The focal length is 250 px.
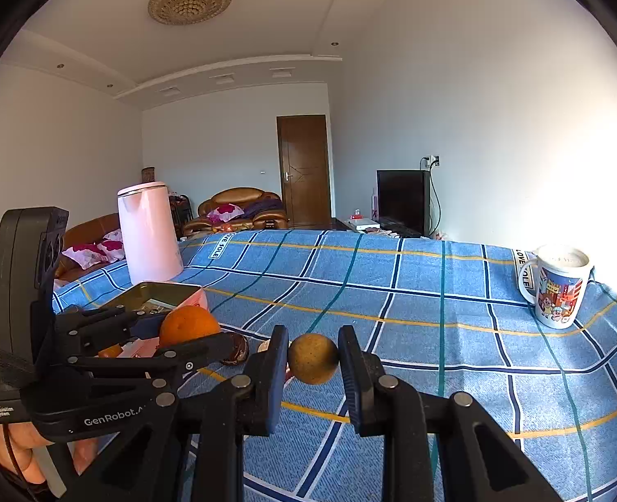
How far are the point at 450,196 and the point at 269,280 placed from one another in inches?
56.97

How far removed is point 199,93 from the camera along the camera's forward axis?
142.54 inches

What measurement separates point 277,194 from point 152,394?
4.447 m

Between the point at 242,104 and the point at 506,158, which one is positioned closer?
the point at 506,158

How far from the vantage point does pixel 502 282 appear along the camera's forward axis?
310 millimetres

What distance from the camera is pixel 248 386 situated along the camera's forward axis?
0.073 metres

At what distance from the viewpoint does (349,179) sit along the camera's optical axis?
3563 mm

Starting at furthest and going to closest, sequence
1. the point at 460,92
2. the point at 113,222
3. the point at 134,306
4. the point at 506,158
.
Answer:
the point at 113,222
the point at 460,92
the point at 506,158
the point at 134,306

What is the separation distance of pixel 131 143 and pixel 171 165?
919mm

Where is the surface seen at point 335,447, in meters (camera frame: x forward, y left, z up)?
(0.140, -0.019, -0.140)

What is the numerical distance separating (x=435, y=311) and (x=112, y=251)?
278.6 centimetres

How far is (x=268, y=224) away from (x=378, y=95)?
7.101 feet

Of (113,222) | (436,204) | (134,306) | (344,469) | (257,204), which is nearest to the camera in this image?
(344,469)

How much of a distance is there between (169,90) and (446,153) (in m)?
4.242

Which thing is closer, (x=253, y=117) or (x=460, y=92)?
(x=460, y=92)

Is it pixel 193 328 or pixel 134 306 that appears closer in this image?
pixel 193 328

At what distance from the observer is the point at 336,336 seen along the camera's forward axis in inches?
10.90

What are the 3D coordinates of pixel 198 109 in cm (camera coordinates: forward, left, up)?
(370.7, 197.4, 257.1)

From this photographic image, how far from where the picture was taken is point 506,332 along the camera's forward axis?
0.748 feet

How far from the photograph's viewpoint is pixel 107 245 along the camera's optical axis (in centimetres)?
204.5

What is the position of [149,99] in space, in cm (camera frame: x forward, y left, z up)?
(316.1, 277.3, 272.0)

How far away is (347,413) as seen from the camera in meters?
0.169

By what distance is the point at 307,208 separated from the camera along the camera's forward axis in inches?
180.41
